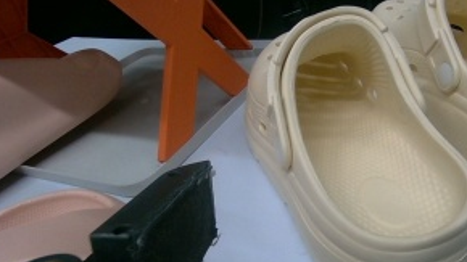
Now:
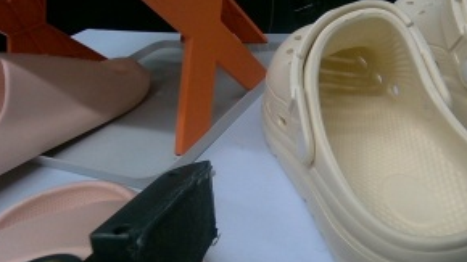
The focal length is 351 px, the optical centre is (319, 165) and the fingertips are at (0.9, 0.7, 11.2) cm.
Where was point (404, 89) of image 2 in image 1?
[382, 93]
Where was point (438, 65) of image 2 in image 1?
[415, 69]
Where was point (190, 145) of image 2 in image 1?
[174, 152]
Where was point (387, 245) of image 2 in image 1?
[360, 246]
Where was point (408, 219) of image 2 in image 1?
[383, 220]
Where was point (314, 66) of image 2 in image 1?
[291, 72]
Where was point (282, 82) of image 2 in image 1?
[261, 88]
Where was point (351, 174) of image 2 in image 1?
[330, 178]
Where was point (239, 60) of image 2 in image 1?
[221, 66]
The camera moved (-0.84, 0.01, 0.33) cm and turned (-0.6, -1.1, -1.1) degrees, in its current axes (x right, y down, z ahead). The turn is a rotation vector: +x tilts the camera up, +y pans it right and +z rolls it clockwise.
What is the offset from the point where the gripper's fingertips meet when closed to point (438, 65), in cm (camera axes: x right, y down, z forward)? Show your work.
Same point in image 1: (415, 69)
Lens distortion: small, but the shift is too small to rely on once the turn is undone
Depth ~ 27.1 cm
Right of the camera = (x - centre x) * depth / focal length = (438 - 319) * 27.1 / 351 = 9.2 cm
Down from the camera = (y - centre y) * depth / focal length = (65 - 165) * 27.1 / 351 = -7.7 cm
From the fingertips = (right, down, depth) - fingertips = (9.2, -7.7, 27.1) - (0.9, 0.7, 11.2) = (8.3, -8.4, 15.9) cm
Is that point where the fingertips would close? no
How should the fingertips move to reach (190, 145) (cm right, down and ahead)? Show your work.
Same point in image 1: (174, 152)
Lens distortion: small
With the camera's turn undone = (174, 152) rotated by (0.6, 1.1, 1.1) degrees = (182, 146)
Parallax in x = 182 - 190 = -8 px, too small to triangulate
Depth ~ 28.1 cm
Right of the camera = (x - centre x) * depth / focal length = (190 - 319) * 28.1 / 351 = -10.3 cm
Down from the camera = (y - centre y) * depth / focal length = (145 - 165) * 28.1 / 351 = -1.6 cm
From the fingertips = (right, down, depth) - fingertips = (-10.3, -1.6, 28.1) - (0.9, 0.7, 11.2) = (-11.2, -2.3, 16.9) cm
Is that point where the fingertips would close? no
